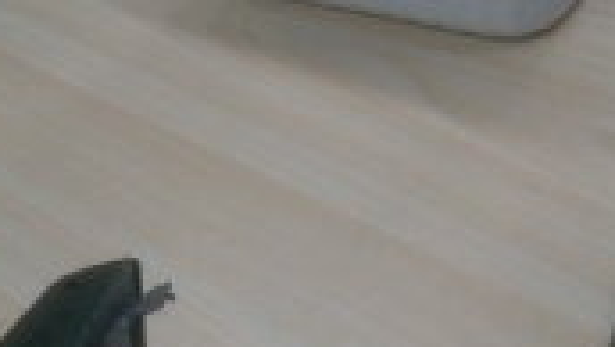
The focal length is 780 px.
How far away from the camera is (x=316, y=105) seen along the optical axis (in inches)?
10.85

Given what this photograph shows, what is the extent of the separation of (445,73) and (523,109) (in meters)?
0.03

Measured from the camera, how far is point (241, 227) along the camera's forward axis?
24.0 cm

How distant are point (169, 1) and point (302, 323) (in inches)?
7.33

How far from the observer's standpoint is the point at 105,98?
0.998 feet

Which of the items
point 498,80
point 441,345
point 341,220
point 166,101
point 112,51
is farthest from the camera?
point 112,51

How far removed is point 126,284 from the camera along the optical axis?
9.5cm

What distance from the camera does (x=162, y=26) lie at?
33.2cm

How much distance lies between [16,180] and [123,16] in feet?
0.33

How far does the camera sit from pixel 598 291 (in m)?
0.20

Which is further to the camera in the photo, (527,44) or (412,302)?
(527,44)

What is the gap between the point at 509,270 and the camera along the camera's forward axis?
210 millimetres

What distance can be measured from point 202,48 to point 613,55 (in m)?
0.15

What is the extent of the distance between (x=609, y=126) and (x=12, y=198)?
0.654 ft

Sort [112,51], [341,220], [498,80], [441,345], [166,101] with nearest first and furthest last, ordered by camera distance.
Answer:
1. [441,345]
2. [341,220]
3. [498,80]
4. [166,101]
5. [112,51]

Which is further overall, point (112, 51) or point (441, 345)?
point (112, 51)

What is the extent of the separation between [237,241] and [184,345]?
0.04m

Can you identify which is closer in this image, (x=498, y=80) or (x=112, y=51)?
(x=498, y=80)

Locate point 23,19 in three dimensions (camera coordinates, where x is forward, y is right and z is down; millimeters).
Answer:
(360, -128, -69)

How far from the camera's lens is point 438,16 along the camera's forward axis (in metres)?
0.28

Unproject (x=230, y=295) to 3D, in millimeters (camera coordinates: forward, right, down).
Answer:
(222, -22, 35)

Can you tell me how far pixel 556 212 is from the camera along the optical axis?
221 mm

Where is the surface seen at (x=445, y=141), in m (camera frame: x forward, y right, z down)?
(0.250, 0.044, -0.010)
